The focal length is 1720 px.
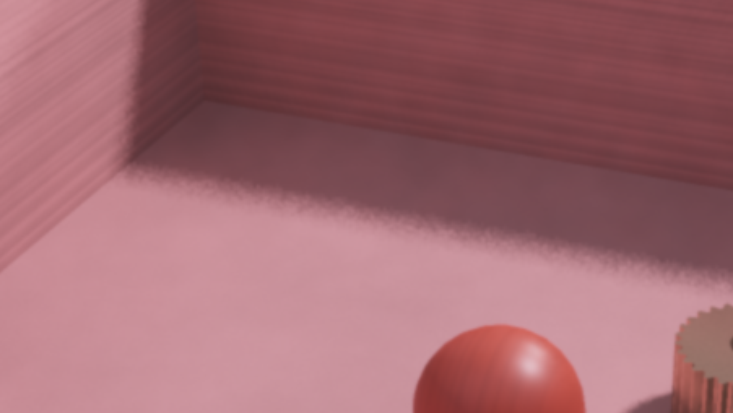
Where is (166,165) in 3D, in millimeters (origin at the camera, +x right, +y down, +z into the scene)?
(-63, -13, 551)

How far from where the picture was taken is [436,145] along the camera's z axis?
0.556 metres

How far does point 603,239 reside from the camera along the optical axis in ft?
1.641

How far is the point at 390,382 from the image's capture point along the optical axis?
443mm

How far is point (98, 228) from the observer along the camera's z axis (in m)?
0.518

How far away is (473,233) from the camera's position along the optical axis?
19.94 inches

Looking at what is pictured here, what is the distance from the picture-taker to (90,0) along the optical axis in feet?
1.691

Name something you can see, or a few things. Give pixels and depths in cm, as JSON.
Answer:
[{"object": "ball", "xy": [498, 412], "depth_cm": 37.7}]

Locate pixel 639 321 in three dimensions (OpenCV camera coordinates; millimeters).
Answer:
(74, 31, 462)

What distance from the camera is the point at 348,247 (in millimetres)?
502

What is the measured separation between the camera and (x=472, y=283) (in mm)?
482
